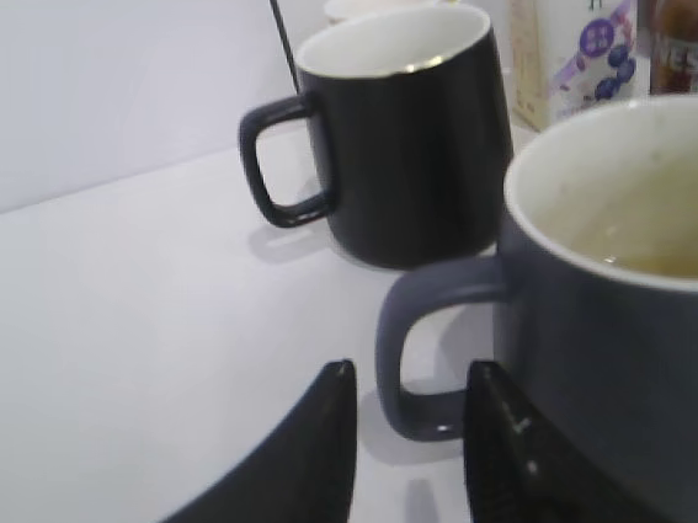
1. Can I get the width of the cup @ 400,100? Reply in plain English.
Looks like 10.9 centimetres.
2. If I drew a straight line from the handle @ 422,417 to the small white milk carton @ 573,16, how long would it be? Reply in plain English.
Around 22.0 centimetres, point to point.
